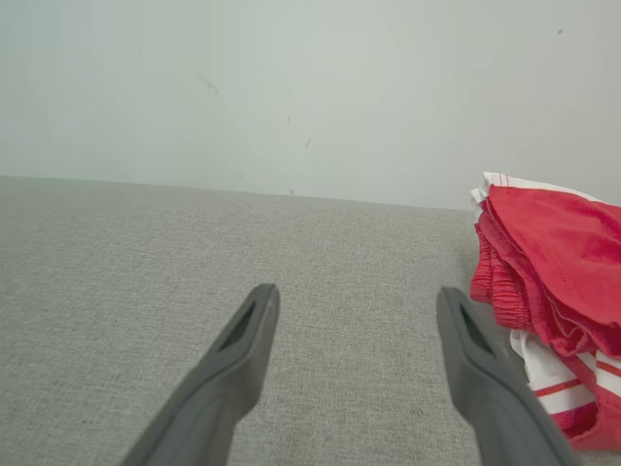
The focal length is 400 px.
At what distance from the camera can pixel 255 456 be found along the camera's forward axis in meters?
0.18

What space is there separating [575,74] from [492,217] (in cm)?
49.2

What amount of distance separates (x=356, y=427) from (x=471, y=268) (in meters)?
0.17

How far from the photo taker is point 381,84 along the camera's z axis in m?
0.63

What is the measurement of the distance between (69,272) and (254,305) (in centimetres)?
25.4

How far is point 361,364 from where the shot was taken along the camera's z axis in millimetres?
227

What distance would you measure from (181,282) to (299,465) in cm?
15.2

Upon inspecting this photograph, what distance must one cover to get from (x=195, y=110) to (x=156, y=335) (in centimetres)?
53.6

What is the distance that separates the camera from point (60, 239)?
1.111 feet

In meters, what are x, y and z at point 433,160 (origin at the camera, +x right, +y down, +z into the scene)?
(0.210, -0.124, 0.673)

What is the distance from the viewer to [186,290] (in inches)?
11.01

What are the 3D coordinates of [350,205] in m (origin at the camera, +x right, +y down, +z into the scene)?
(0.043, -0.030, 0.430)

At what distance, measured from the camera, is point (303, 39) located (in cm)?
61.9

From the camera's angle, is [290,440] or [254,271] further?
[254,271]

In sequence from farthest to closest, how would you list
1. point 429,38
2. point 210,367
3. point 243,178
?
point 243,178
point 429,38
point 210,367

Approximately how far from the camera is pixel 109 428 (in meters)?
0.20

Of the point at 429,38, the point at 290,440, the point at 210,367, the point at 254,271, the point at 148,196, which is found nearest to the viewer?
the point at 210,367

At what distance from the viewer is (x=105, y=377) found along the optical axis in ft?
0.72

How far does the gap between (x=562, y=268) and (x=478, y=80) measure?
0.49 m

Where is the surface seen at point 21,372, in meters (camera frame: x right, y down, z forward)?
(-0.149, 0.072, 0.224)

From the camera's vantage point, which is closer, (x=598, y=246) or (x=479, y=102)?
(x=598, y=246)

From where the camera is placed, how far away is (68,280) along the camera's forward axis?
29.0cm
